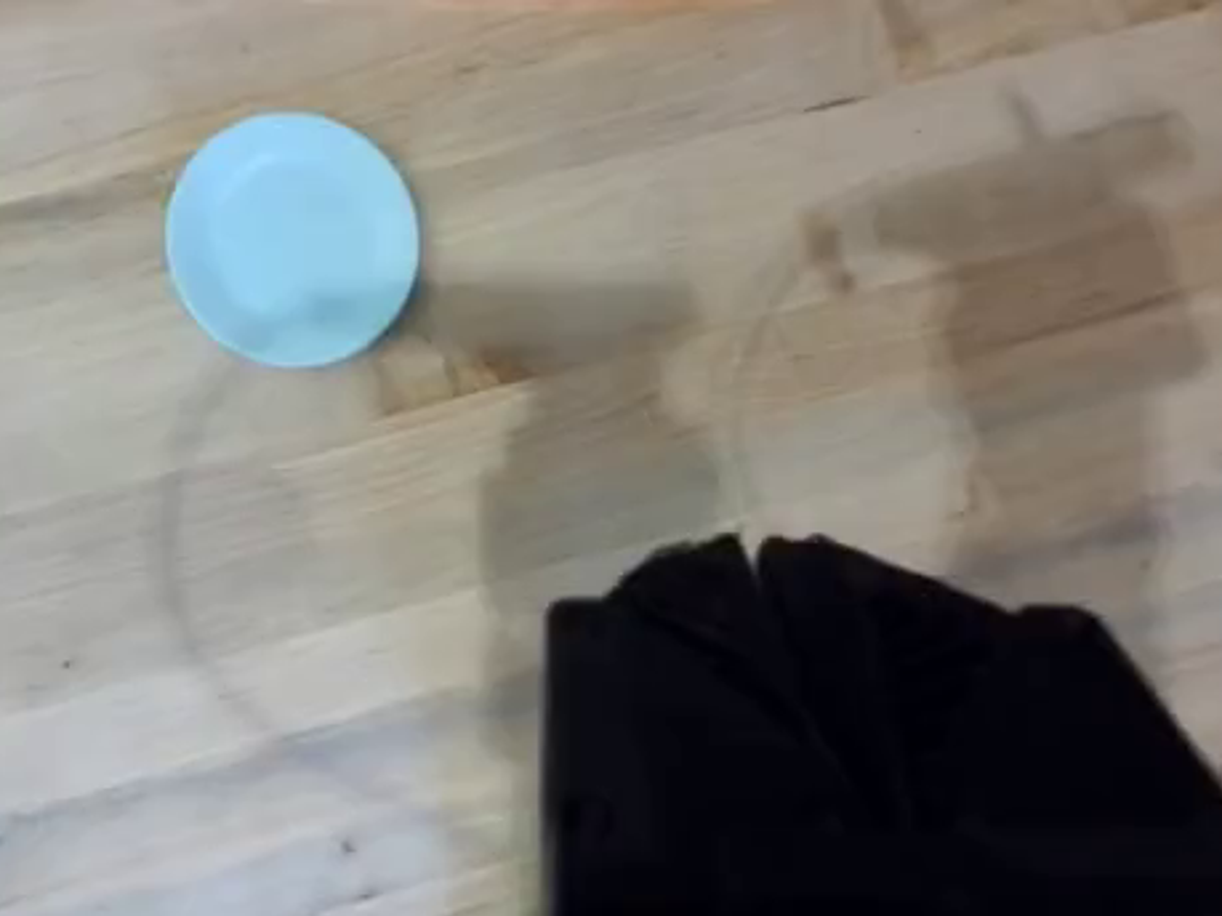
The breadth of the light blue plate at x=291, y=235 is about 4.6 inches.
